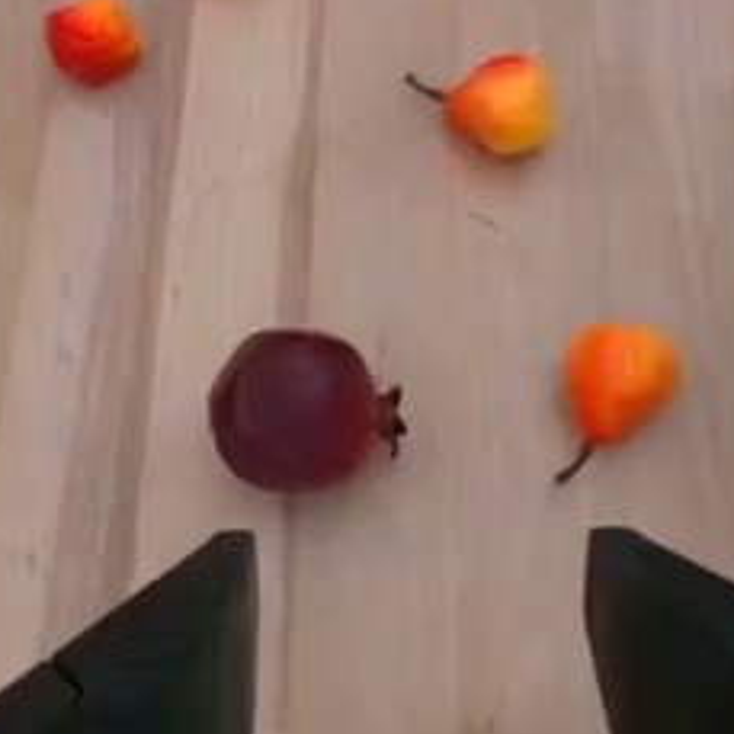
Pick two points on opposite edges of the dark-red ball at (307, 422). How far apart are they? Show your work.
Physical span ~ 4.4 cm
Endpoints: (307, 328), (307, 492)
Span in pixels = 492 - 328 = 164 px
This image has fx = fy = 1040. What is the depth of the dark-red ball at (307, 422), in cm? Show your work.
Distance from the camera = focal length * physical span / span in pixels = 1040 * 4.4 / 164 = 27.9 cm
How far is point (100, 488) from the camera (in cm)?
31.1
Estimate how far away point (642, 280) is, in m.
0.32
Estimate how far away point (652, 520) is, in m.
0.30
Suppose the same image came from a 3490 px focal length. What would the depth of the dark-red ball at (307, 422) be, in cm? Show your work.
Distance from the camera = focal length * physical span / span in pixels = 3490 * 4.4 / 164 = 93.6 cm
